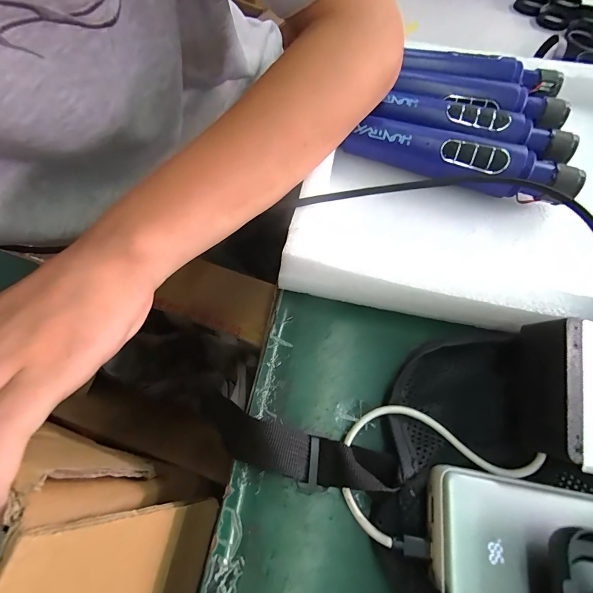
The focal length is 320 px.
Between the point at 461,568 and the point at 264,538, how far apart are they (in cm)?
10.4

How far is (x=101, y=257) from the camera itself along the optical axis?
167 mm

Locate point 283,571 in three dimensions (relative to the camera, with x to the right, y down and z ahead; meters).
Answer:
(-0.007, 0.154, 0.178)

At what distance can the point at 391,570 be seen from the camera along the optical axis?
170 mm

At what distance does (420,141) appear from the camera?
256 millimetres

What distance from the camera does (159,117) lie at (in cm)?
27.0

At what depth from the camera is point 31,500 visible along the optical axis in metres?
0.115

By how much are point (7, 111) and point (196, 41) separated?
0.193 meters

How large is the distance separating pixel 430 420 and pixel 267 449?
0.344ft

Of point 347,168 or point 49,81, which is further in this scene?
point 347,168

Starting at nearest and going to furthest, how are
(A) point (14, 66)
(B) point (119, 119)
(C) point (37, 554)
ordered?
(C) point (37, 554) < (A) point (14, 66) < (B) point (119, 119)

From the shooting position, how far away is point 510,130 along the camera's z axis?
10.26 inches

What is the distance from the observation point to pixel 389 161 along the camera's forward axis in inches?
10.39

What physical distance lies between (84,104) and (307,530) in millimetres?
294

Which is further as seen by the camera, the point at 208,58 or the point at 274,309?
the point at 208,58

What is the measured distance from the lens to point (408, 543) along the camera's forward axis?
170 mm

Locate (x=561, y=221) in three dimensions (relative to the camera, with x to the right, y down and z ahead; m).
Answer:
(0.215, -0.061, 0.258)

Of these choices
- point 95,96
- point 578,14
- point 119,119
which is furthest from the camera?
point 578,14

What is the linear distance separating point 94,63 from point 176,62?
8.3 cm

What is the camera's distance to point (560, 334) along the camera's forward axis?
18.0 cm

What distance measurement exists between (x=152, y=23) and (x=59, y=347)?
0.230 metres

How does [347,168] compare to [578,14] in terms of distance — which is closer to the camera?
[347,168]

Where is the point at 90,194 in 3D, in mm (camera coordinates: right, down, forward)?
(-190, -94, 293)
